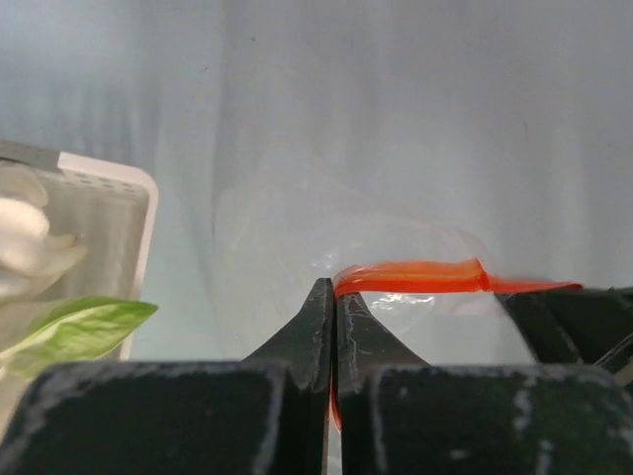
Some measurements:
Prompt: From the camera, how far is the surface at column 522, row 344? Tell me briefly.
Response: That's 18.9 inches.

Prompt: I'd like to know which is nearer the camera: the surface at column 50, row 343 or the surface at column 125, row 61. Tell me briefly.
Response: The surface at column 50, row 343, it seems.

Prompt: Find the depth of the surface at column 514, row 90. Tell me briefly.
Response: About 20.1 inches from the camera.

